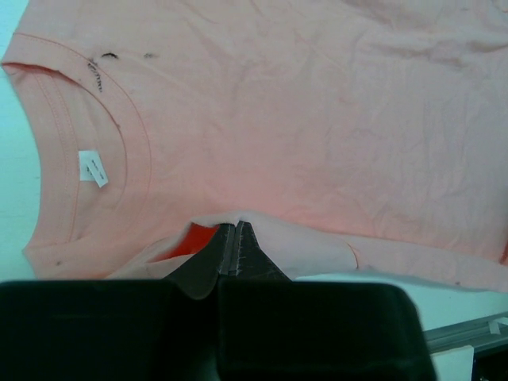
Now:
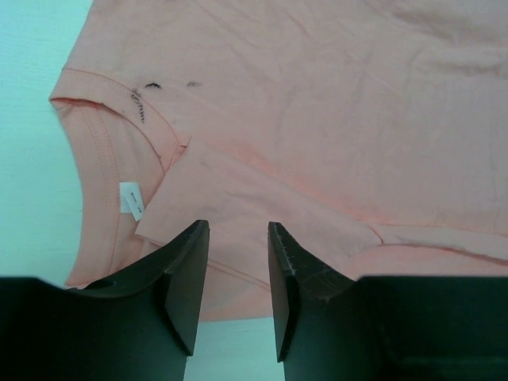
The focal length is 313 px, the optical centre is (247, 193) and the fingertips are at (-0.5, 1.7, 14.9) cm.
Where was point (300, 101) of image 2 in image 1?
[253, 76]
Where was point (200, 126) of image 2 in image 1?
[158, 97]
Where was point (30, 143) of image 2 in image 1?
out of view
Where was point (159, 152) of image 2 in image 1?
[117, 121]
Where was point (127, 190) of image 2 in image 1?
[87, 158]
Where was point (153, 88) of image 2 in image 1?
[110, 58]
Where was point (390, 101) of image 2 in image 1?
[336, 79]
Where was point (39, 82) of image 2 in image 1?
out of view
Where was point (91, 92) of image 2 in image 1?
[46, 59]
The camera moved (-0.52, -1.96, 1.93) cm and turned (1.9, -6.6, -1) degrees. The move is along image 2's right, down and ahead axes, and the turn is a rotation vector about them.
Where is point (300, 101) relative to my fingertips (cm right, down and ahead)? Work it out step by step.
Match in image 1: (253, 76)
Lens distortion: small
Corrected for the turn = (253, 76) rotated by (-1.9, 6.6, 1) degrees = (291, 87)
Shift in y = 87 − 101 = -14 px
Pixels from centre = 87 − 193 = -106 px
Depth = (focal length × move down − pixels from centre × move ahead) / shift = (313 × (-1.96) − (-106) × 1.93) / (-14) = (-613.48 − (-204.58)) / (-14) = -408.9 / (-14) = 29.2 cm
Right of the camera = (x − centre x) × depth / focal length = (300 − 247) × 29.2 / 313 = 4.9 cm
Down from the camera = (y − centre y) × depth / focal length = (101 − 193) × 29.2 / 313 = -8.6 cm
Offset = (right, down, depth) − fingertips = (4.9, -8.6, 29.2) − (-0.5, 1.7, 14.9) = (5.4, -10.3, 14.3) cm
Would closing now pinch that exact spot? no
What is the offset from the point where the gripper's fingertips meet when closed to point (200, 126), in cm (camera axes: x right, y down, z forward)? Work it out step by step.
Match in image 1: (158, 97)
Lens distortion: small
Corrected for the turn = (158, 97) rotated by (-1.9, 6.6, 1) degrees = (198, 109)
Shift in y = 109 − 126 = -17 px
Pixels from centre = 109 − 193 = -84 px
Depth = (focal length × move down − pixels from centre × move ahead) / shift = (313 × (-1.96) − (-84) × 1.93) / (-17) = (-613.48 − (-162.12)) / (-17) = -451.36 / (-17) = 26.6 cm
Right of the camera = (x − centre x) × depth / focal length = (200 − 247) × 26.6 / 313 = -4.0 cm
Down from the camera = (y − centre y) × depth / focal length = (126 − 193) × 26.6 / 313 = -5.7 cm
Offset = (right, down, depth) − fingertips = (-4.0, -5.7, 26.6) − (-0.5, 1.7, 14.9) = (-3.5, -7.4, 11.7) cm
Would closing now pinch that exact spot? no
